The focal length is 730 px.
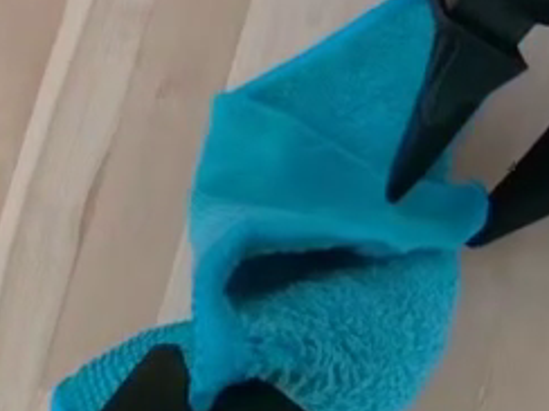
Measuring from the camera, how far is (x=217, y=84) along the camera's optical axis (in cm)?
35.4

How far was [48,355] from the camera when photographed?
337mm

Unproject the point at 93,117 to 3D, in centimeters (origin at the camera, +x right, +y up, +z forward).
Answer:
(-9.1, 4.4, 35.7)

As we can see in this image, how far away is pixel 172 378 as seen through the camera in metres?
0.089

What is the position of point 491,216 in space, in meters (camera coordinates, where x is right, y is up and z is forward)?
(0.079, -0.005, 0.294)

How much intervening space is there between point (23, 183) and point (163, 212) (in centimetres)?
7.5

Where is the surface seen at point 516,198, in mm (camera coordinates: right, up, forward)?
(85, 2, 289)

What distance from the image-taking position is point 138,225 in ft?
1.132

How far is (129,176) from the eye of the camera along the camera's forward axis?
0.350m

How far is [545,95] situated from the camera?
13.39 inches

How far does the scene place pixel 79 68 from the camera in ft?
1.189

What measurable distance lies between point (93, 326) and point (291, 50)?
0.526 feet

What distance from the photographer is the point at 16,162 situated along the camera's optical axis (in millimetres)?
357

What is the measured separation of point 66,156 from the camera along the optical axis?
1.164 feet

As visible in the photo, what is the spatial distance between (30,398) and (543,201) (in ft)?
0.776

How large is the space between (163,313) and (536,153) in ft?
0.547
